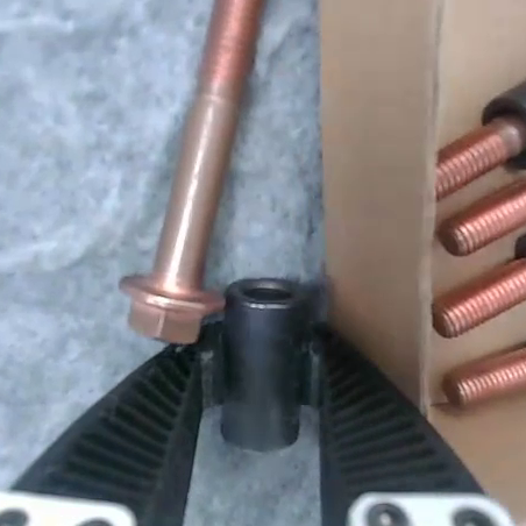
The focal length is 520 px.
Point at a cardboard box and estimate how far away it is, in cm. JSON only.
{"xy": [377, 175], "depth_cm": 10.1}
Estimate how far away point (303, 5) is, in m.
0.116
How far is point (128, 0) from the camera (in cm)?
10.5
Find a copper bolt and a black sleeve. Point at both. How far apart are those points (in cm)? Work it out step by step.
Copper bolt: pixel (199, 175), depth ≈ 10.6 cm
Black sleeve: pixel (264, 384), depth ≈ 11.5 cm
Offset across the image ≈ 4.6 cm
Depth offset = 11.5 - 10.6 = 0.9 cm
Total distance = √(offset across the image² + depth offset²) = √(4.6² + 0.9²) = 4.7 cm
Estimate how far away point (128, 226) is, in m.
0.115
